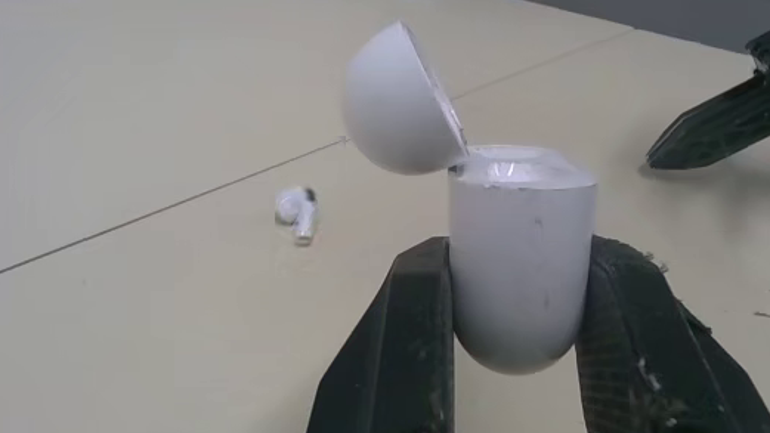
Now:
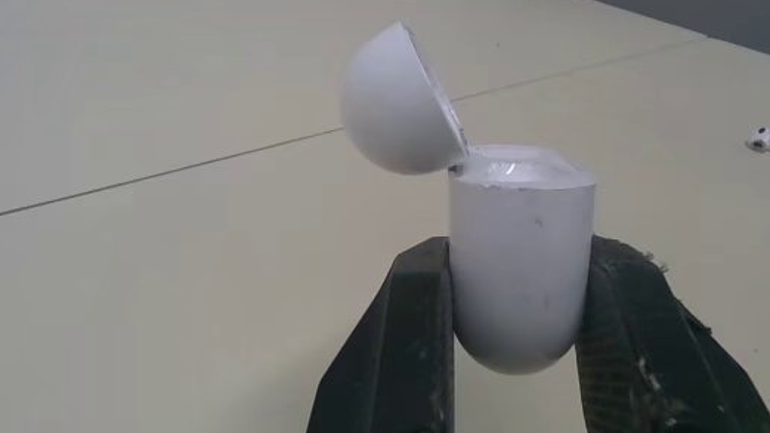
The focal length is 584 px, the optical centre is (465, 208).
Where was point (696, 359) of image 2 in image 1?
on the gripper
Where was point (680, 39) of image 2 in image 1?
[608, 32]
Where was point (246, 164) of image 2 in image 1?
[156, 224]
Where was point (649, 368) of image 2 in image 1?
on the gripper
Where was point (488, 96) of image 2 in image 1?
hidden
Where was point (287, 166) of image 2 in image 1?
[205, 220]
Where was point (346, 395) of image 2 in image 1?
on the gripper
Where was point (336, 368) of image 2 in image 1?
on the gripper
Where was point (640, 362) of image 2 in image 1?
on the gripper
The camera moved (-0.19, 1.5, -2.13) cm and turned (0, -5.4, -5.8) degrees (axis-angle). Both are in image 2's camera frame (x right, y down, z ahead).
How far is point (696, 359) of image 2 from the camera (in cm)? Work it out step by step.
In image 1: it moves with the camera, so can't triangulate
Estimated depth ≈ 6.5 cm
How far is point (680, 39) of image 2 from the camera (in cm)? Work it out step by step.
In image 1: (608, 32)
Lens distortion: small
With the camera's turn undone = (608, 32) rotated by (0, 5.4, 5.8) degrees = (686, 45)
Disparity in x = 686 - 680 = 6 px, too small to triangulate
Estimated depth ≈ 68.5 cm
